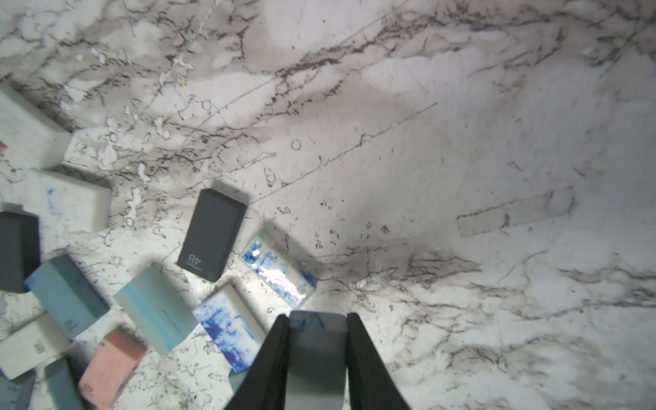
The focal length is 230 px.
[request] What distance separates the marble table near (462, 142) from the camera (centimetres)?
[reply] around 11.9 cm
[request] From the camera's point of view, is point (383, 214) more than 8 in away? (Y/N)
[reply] N
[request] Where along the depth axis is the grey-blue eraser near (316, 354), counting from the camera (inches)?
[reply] around 3.2 in
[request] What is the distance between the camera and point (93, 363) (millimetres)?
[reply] around 144 mm
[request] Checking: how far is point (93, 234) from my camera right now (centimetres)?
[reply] around 14.3 cm
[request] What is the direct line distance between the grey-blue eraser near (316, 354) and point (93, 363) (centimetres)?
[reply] around 16.0 cm
